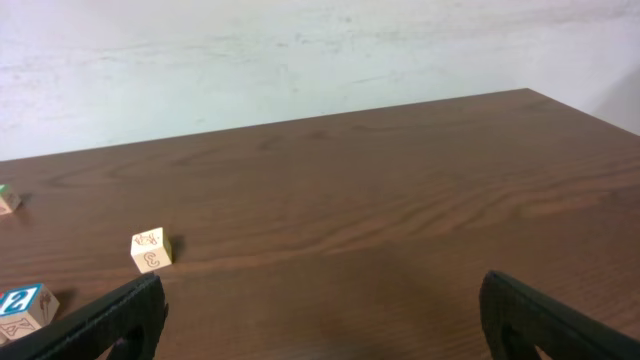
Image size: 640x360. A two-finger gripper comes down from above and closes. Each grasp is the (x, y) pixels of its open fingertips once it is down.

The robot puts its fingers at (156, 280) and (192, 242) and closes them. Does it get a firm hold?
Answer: No

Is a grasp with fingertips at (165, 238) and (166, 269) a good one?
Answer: Yes

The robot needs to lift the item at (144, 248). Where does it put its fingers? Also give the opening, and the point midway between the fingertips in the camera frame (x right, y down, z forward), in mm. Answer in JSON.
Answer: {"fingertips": [[128, 264], [182, 248]], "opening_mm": 54, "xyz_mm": [-168, 81, 336]}

